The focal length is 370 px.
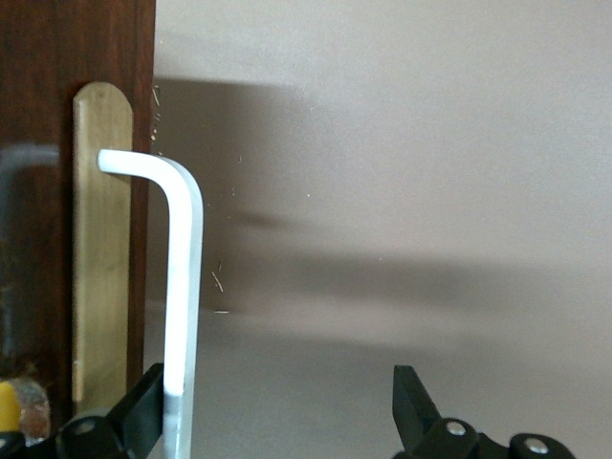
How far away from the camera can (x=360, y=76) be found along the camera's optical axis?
0.251m

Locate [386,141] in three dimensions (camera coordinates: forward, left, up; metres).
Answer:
(0.256, -0.054, 0.064)

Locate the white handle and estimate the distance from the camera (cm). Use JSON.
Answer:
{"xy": [181, 306], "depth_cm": 12.2}

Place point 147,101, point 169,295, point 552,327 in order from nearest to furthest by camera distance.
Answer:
point 169,295 → point 147,101 → point 552,327

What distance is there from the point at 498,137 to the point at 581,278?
0.116m

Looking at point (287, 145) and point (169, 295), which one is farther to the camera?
point (287, 145)

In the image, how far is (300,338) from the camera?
28.5 cm

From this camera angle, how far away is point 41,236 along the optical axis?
120 millimetres

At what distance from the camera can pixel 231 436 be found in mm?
304

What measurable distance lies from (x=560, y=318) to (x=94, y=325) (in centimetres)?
29.1

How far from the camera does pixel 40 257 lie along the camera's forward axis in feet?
0.396

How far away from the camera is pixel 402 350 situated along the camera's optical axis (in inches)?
10.97

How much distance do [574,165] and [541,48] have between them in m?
0.080

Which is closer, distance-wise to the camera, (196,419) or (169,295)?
(169,295)

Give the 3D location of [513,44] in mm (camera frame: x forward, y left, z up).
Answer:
(239, -133, 123)

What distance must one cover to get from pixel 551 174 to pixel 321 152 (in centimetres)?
15.7

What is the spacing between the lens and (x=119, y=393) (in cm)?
15.0

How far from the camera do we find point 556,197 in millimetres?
251
